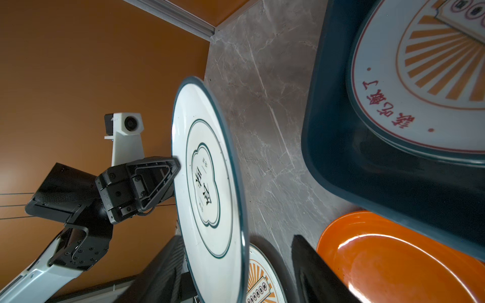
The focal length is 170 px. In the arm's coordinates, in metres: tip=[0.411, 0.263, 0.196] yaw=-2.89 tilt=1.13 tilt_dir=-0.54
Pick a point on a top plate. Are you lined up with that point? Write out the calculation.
Top plate: pixel (209, 192)
Going straight down, the gripper lands at: (239, 242)
Offset right in the image ~ -0.049 m
Offset up in the image ~ 0.026 m
Image right, in the arm's axes = (cos(yaw), sin(yaw)) = (cos(-2.89), sin(-2.89)) = (-0.969, -0.249)
Image up, in the arm's axes = (-sin(yaw), cos(yaw)) = (0.249, -0.969)
Move = offset right * image right + offset up * image up = -0.049 * (-0.969, -0.249) + 0.026 * (0.249, -0.969) = (0.054, -0.013) m
Target = tip + move = (0.411, 0.263) + (0.054, -0.013) = (0.465, 0.250) m
Length of the move = sqrt(0.054**2 + (-0.013)**2) = 0.056 m
Lined up (within 0.02 m)? 0.056 >= 0.02, so no
